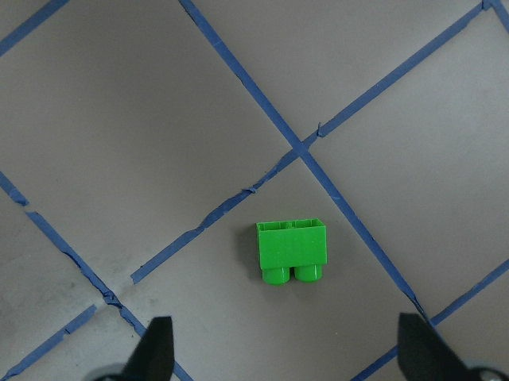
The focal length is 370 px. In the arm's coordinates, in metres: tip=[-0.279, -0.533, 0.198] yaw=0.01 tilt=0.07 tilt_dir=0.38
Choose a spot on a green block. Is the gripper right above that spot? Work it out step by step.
Green block: pixel (296, 242)
Going straight down, the gripper lands at: (257, 237)
Gap right in the picture ≈ 0.035 m
Gap up in the picture ≈ -0.006 m
Picture right, in the arm's axes = (cos(yaw), sin(yaw)) = (cos(0.01), sin(0.01)) = (1.000, 0.010)
Picture up, in the arm's axes = (-sin(yaw), cos(yaw)) = (-0.010, 1.000)
Move = gap right × picture right + gap up × picture up = 0.035 × (1.000, 0.010) + (-0.006) × (-0.010, 1.000) = (0.035, -0.006) m
Target = tip + move = (-0.279, -0.533) + (0.035, -0.006) = (-0.244, -0.539) m
Length of the move = √(0.035² + (-0.006)²) = 0.036 m
Lined up (within 0.02 m)? 0.036 ≥ 0.02, so no
